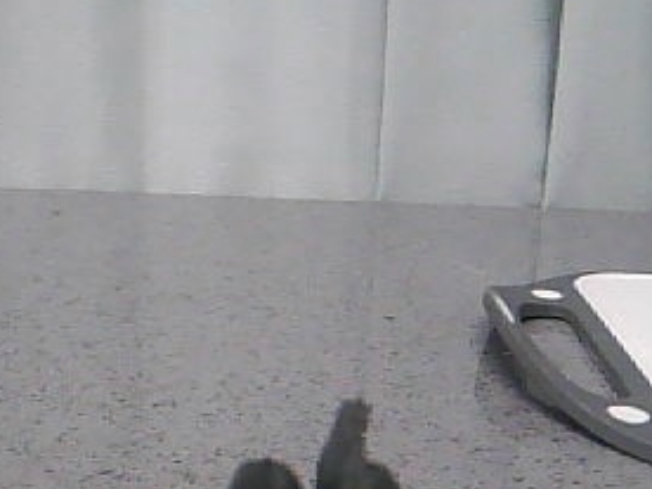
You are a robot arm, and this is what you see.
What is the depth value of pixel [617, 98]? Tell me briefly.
Roughly 0.780 m from the viewpoint.
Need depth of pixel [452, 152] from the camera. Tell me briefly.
It's about 0.790 m away.
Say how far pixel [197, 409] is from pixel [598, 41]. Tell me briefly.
Estimated: 0.445 m.
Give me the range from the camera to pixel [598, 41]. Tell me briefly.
I'd estimate 0.766 m.
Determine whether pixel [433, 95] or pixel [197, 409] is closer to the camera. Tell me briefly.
That's pixel [197, 409].
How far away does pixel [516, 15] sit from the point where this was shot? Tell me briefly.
Approximately 0.763 m.
